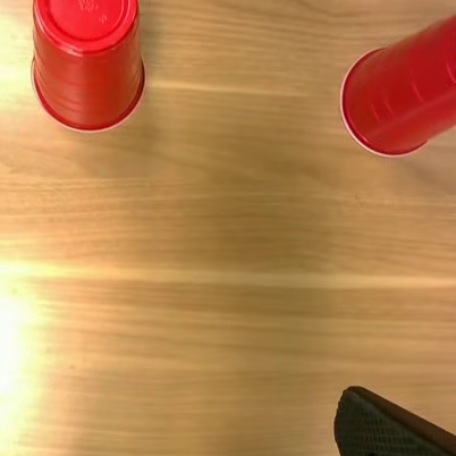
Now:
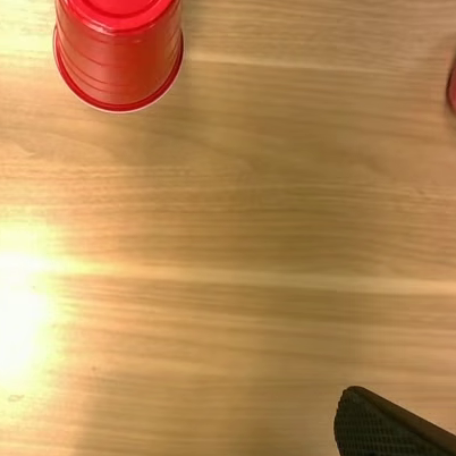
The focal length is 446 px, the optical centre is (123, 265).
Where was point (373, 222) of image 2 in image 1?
[319, 225]
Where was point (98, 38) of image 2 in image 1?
[69, 59]
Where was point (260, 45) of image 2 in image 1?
[210, 75]
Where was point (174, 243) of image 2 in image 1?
[142, 247]
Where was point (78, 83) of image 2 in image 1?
[53, 106]
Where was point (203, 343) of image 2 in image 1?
[173, 339]
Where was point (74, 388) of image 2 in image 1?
[53, 387]
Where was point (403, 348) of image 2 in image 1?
[355, 339]
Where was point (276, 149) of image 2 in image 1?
[229, 161]
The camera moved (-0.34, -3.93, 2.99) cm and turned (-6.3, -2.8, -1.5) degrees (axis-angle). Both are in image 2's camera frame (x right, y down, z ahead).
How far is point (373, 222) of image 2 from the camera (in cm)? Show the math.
In image 1: (319, 225)
Lens distortion: small
With the camera's turn undone = (319, 225) rotated by (6.3, 2.8, 1.5) degrees = (351, 179)
Parallax in y = 179 - 222 = -43 px
Pixels from centre = 179 - 265 = -86 px
Depth = (focal length * move down - pixels from centre * move ahead) / parallax = (446 * (-3.93) - (-86) * 2.99) / (-43) = (-1752.78 - (-257.14)) / (-43) = -1495.64 / (-43) = 34.8 cm
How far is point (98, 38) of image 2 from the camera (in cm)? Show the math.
In image 1: (69, 59)
Lens distortion: small
With the camera's turn undone = (69, 59) rotated by (6.3, 2.8, 1.5) degrees = (95, -4)
Parallax in y = -4 - 38 = -42 px
Pixels from centre = -4 - 265 = -269 px
Depth = (focal length * move down - pixels from centre * move ahead) / parallax = (446 * (-3.93) - (-269) * 2.99) / (-42) = (-1752.78 - (-804.31)) / (-42) = -948.47 / (-42) = 22.6 cm
